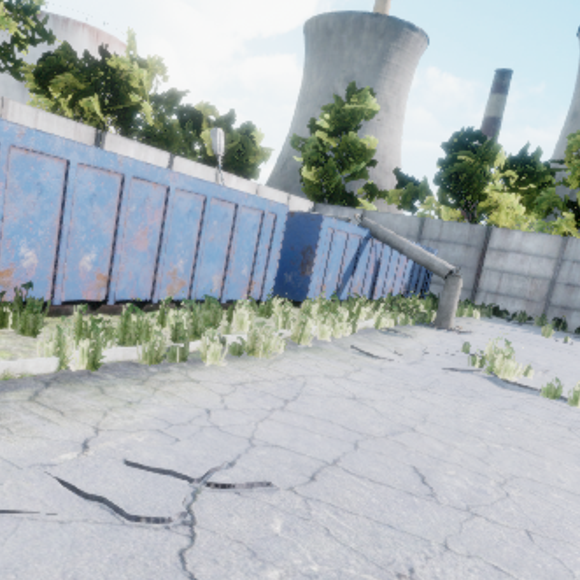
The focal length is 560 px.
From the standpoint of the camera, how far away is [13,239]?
643cm

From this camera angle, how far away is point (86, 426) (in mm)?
3863

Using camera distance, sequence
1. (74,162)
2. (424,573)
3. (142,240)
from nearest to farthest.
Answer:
1. (424,573)
2. (74,162)
3. (142,240)

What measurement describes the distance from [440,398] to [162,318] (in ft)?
12.7

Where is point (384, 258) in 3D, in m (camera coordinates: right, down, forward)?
(2.93, -0.94, 18.38)

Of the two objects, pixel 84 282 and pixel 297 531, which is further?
pixel 84 282

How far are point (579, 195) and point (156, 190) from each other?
2087 cm

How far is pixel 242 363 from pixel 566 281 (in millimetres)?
21220

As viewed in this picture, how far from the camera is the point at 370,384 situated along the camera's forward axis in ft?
23.2

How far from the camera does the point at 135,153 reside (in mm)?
17217

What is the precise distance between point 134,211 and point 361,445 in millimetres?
5131

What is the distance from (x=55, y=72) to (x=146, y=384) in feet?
52.4

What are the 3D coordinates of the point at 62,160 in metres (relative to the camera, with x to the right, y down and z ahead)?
(-2.85, -1.60, 6.87)

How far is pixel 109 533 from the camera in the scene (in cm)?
261

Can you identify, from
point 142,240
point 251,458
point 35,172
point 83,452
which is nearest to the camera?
point 83,452

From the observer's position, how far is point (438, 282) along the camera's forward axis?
87.3ft

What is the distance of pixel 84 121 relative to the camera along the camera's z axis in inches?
705

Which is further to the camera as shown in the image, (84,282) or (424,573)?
(84,282)

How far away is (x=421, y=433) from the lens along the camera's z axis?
17.7ft

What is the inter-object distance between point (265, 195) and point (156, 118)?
689cm

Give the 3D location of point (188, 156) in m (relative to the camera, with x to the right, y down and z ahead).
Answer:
(-5.23, -6.64, 28.48)

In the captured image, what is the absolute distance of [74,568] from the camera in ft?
7.49

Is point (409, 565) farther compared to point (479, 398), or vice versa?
point (479, 398)
